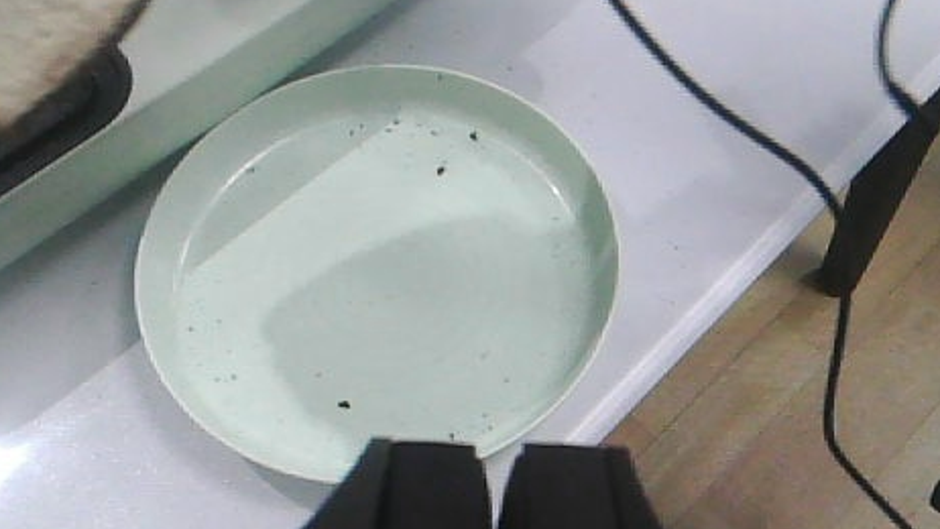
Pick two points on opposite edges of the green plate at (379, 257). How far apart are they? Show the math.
True span ≈ 18.4 cm
Edges: (137, 310), (612, 228)
Span in the image = √((612 - 137)² + (310 - 228)²) = 482 px
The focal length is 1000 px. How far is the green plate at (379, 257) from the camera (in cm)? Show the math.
Distance = focal length × true span / span in the image = 1000 × 18.4 / 482 = 38.2 cm
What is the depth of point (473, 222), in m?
0.410
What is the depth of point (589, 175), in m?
0.403
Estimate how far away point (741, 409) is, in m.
1.207
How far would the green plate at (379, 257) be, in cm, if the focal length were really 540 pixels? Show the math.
Distance = focal length × true span / span in the image = 540 × 18.4 / 482 = 20.6 cm
